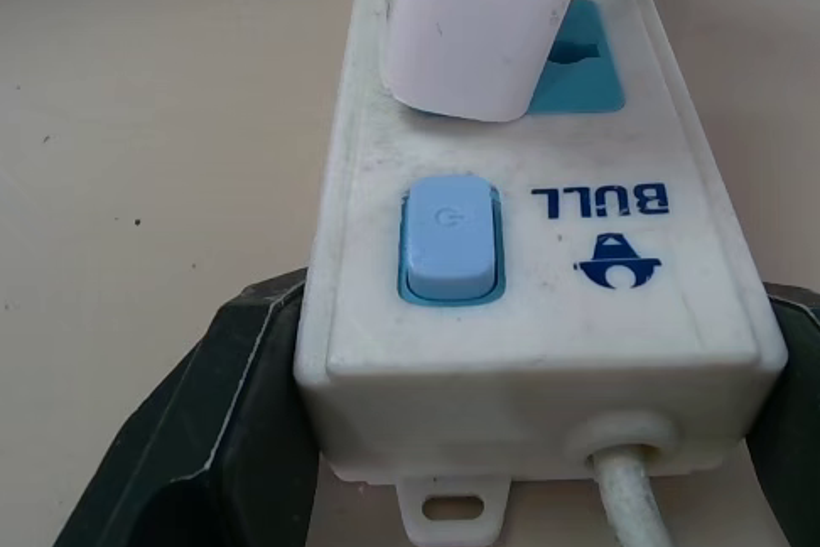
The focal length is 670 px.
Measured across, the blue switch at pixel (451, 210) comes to 1.1 cm.
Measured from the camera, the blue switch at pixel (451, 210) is 8.2 cm away.
